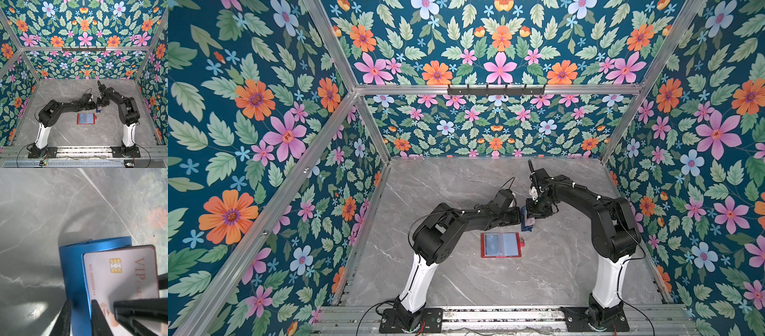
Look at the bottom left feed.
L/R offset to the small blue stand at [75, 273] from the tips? I'd say 0.4 cm to the left.
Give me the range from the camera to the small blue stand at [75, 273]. I'd estimate 9.0 cm.
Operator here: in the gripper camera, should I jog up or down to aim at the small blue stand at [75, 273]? In the picture, up.
